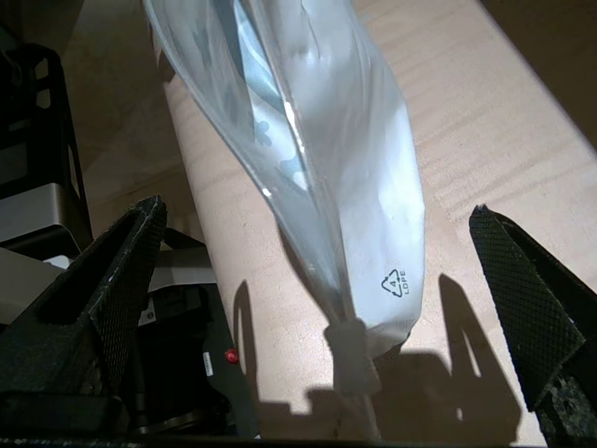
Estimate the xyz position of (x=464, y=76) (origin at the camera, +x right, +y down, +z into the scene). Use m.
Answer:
(0.095, -0.085, 0.233)

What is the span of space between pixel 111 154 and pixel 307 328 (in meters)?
1.24

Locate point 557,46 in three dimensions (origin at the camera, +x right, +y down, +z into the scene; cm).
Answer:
(14.6, -10.0, 23.0)

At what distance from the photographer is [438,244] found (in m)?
0.20

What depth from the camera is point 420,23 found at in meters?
0.25

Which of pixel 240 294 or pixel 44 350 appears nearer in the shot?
pixel 44 350

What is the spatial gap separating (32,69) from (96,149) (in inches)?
33.35

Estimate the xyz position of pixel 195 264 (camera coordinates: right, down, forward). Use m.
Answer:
(-0.204, 0.080, 0.785)

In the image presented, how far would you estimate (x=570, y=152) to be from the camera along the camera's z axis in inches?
8.21

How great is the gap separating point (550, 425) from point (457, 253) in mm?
122

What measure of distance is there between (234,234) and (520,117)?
169 millimetres

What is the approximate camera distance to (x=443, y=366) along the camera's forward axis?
184mm

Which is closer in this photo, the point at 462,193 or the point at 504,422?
the point at 504,422

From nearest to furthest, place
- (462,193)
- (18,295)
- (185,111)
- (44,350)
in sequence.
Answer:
(44,350)
(462,193)
(185,111)
(18,295)

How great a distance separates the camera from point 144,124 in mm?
1266

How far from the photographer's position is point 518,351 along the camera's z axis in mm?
96

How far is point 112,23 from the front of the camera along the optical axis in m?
1.48

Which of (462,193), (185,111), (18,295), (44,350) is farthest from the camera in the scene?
(18,295)

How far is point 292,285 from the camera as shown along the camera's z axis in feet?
0.68

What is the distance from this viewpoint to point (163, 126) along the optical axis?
1.24 metres

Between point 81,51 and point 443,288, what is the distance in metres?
1.68

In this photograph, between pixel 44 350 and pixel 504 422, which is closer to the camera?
pixel 44 350

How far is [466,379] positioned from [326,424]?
0.07 metres
